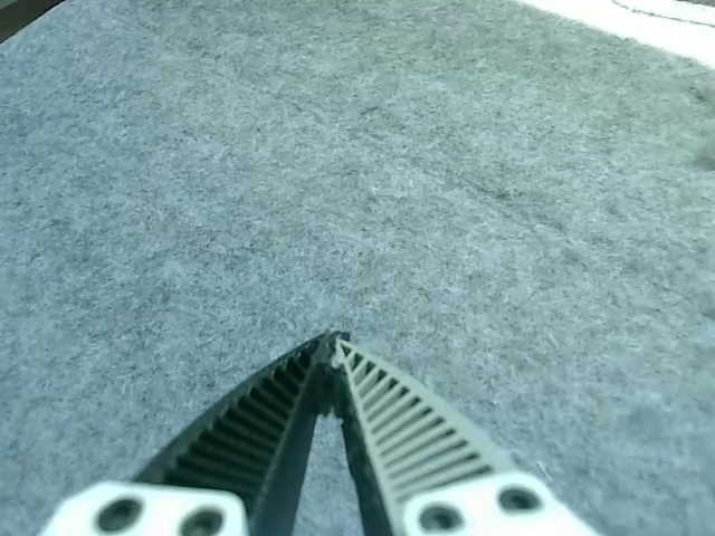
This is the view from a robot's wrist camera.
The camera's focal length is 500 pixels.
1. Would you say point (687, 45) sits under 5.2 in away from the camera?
no
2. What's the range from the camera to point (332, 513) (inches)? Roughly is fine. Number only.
7
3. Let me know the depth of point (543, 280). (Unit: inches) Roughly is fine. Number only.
8
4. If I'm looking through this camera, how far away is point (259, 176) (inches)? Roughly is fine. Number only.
10
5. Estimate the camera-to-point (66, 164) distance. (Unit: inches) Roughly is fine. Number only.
11
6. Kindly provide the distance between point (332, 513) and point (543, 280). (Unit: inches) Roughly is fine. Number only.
5
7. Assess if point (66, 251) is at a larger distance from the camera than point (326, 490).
yes
